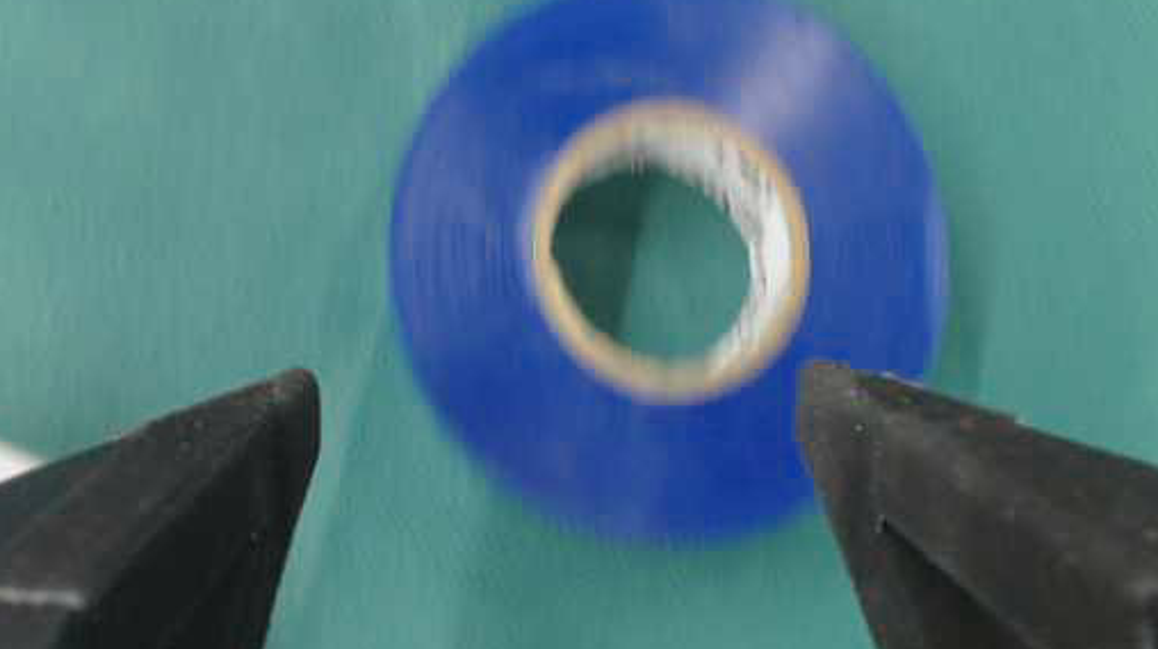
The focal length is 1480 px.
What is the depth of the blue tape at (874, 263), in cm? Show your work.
Real size ≈ 7.6 cm
Edges: (473, 453), (851, 46)
Size in the image = √((851 − 473)² + (453 − 46)²) = 555 px
Depth = focal length × real size ÷ size in the image = 1480 × 7.6 ÷ 555 = 20.3 cm
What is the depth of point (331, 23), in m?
0.216
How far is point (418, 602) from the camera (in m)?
0.206
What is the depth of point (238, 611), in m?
0.138
